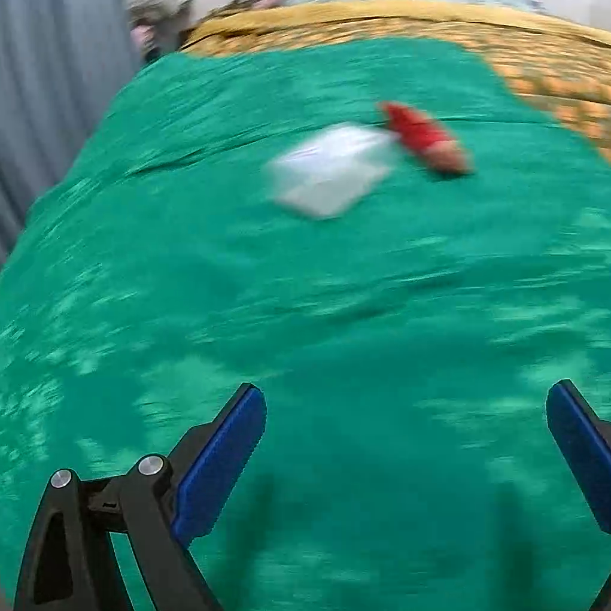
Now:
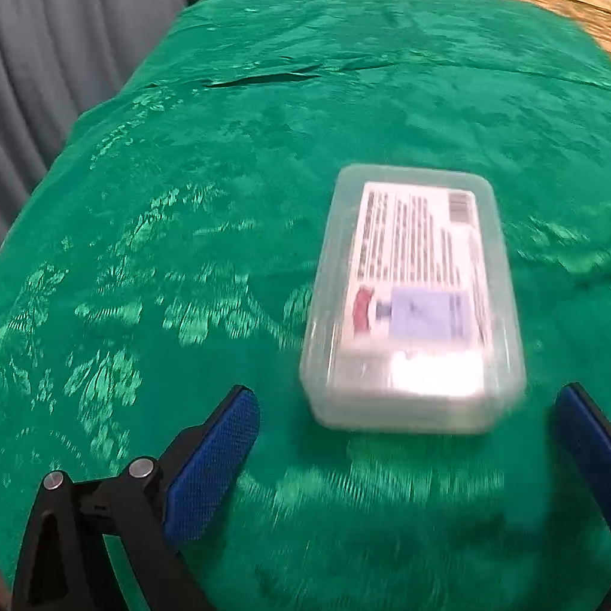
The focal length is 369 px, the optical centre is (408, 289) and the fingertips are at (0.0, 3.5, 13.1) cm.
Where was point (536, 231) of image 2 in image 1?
[309, 282]
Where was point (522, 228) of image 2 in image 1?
[300, 280]
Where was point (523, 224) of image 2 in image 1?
[303, 276]
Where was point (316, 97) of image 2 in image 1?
[192, 181]
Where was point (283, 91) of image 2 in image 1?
[174, 176]
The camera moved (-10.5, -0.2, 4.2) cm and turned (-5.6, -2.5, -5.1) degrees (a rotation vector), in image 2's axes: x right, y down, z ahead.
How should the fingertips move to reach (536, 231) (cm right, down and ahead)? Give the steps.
In image 1: (309, 282)
Lens distortion: small
Corrected for the turn = (309, 282) rotated by (5.6, 2.5, 5.1) degrees = (328, 238)
Parallax in x = 328 − 536 = -208 px
Pixels from centre = 328 − 408 = -80 px
Depth = (focal length × move right − pixels from centre × move ahead) / parallax = (369 × (-10.5) − (-80) × 4.2) / (-208) = (-3874.5 − (-336)) / (-208) = -3538.5 / (-208) = 17.0 cm
Right of the camera ≈ 6.2 cm
Down from the camera ≈ -2.8 cm
From the fingertips = (right, down, depth) − fingertips = (6.2, -2.8, 17.0) − (0.0, 3.5, 13.1) = (6.2, -6.3, 3.9) cm
Between the fingers? no
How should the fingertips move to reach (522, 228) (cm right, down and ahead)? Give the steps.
In image 1: (300, 280)
Lens distortion: small
Corrected for the turn = (300, 280) rotated by (5.6, 2.5, 5.1) degrees = (319, 235)
Parallax in x = 319 − 522 = -203 px
Pixels from centre = 319 − 408 = -89 px
Depth = (focal length × move right − pixels from centre × move ahead) / parallax = (369 × (-10.5) − (-89) × 4.2) / (-203) = (-3874.5 − (-373.8)) / (-203) = -3500.7 / (-203) = 17.2 cm
Right of the camera ≈ 5.6 cm
Down from the camera ≈ -3.0 cm
From the fingertips = (right, down, depth) − fingertips = (5.6, -3.0, 17.2) − (0.0, 3.5, 13.1) = (5.6, -6.5, 4.1) cm
Between the fingers? no
